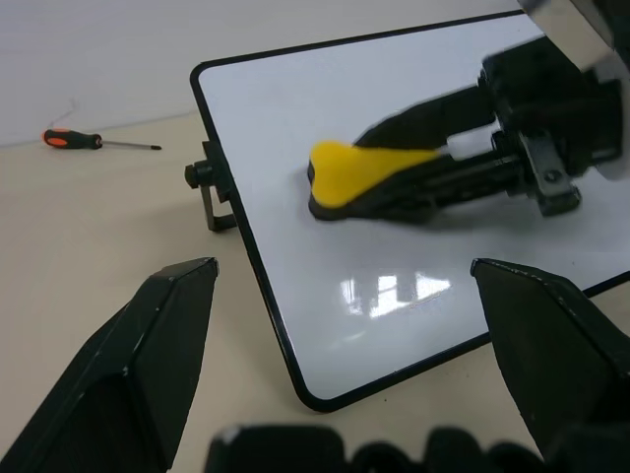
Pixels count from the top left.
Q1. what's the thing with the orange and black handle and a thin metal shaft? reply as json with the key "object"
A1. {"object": "screwdriver"}

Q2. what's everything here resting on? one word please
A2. table

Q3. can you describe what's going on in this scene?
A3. a robot gripper is holding a yellow and black eraser against a whiteboard with a black frame, which sits on a pale tabletop. a screwdriver lies off to the left, and dark gripper fingers show at the bottom of the view. some bright light is reflecting off the board.

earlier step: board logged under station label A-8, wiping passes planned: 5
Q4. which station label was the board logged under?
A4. station label A-8

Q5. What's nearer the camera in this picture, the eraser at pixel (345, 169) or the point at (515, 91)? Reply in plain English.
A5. The point at (515, 91) is nearer the lens.

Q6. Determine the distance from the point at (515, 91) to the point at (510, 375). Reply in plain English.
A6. Approximately 12.0 centimeters.

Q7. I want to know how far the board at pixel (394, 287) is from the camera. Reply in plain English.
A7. It's about 19.0 centimeters away.

